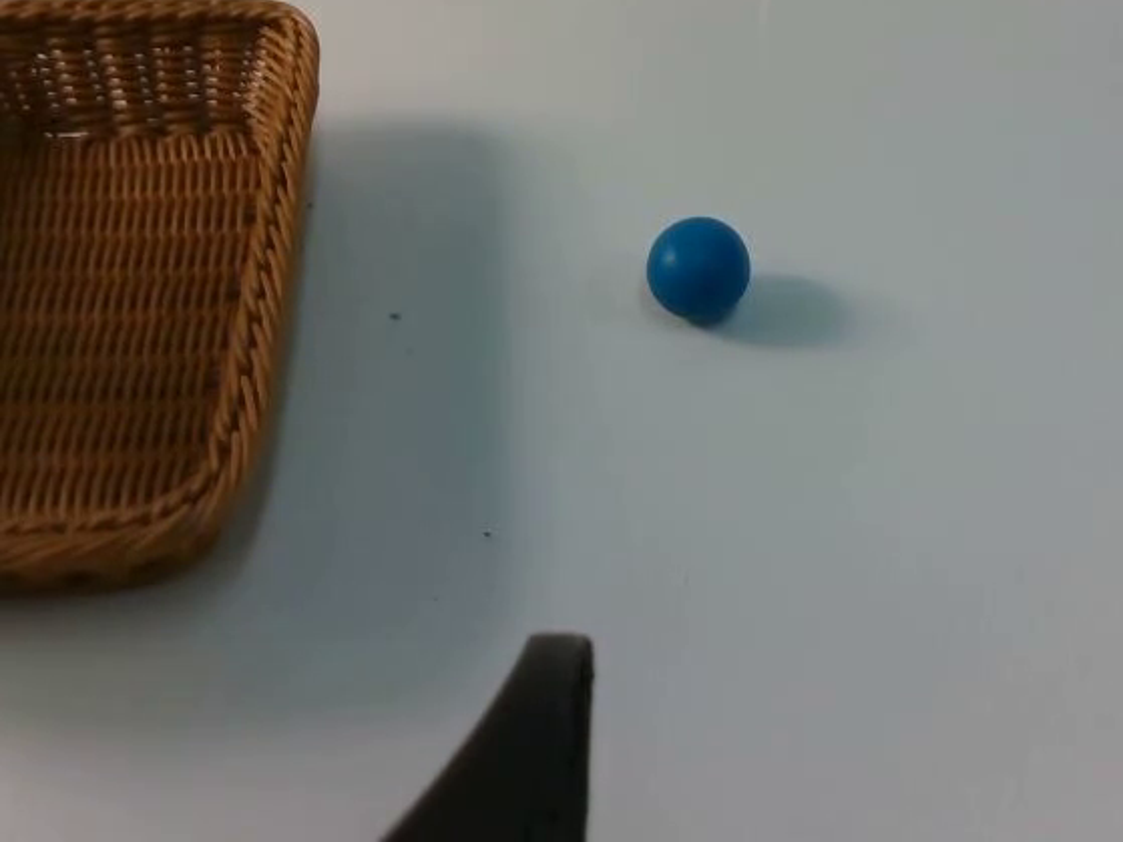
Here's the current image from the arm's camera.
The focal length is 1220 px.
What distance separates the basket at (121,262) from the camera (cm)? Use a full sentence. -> The distance from the camera to the basket at (121,262) is 53.4 cm.
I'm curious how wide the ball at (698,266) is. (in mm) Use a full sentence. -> To grasp the ball at (698,266), the gripper must open about 43 mm.
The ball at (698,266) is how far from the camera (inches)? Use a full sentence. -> The distance between the lens and the ball at (698,266) is 19.7 in.
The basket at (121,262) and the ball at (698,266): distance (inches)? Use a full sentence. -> The basket at (121,262) and the ball at (698,266) are 9.9 in apart.
